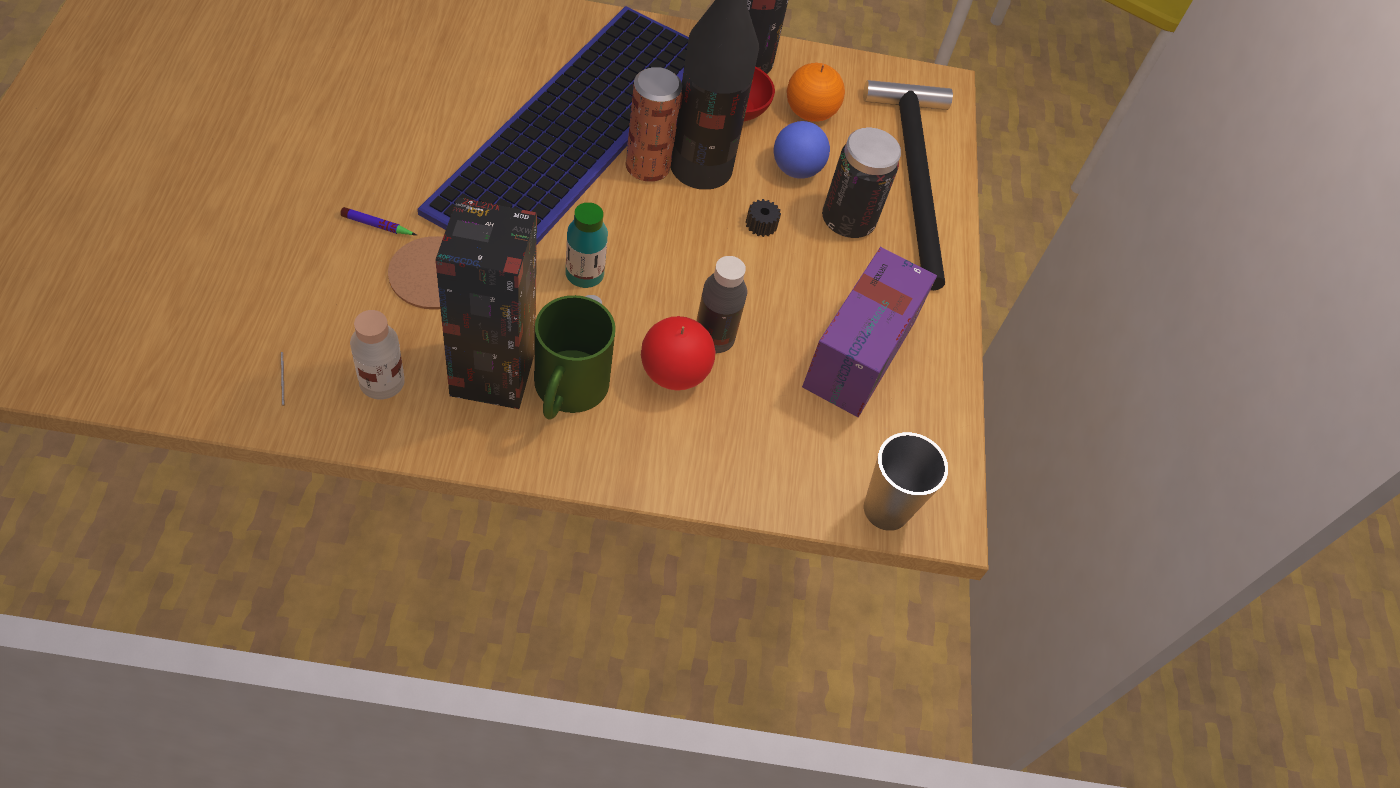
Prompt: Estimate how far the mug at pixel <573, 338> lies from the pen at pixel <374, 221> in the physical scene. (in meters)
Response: 0.27 m

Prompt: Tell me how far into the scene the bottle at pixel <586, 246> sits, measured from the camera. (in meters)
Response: 1.19 m

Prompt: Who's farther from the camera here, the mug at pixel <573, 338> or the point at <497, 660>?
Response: The point at <497, 660>

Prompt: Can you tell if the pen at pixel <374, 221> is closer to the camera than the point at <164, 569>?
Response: Yes

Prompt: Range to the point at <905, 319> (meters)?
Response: 1.17 m

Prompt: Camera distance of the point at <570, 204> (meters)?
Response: 1.30 m

